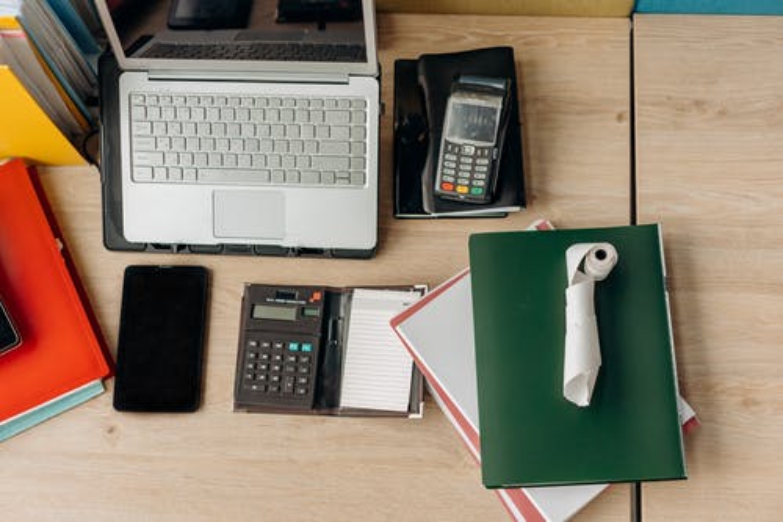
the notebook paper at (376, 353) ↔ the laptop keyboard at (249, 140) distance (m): 0.3
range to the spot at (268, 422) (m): 1.4
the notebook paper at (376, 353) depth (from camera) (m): 1.4
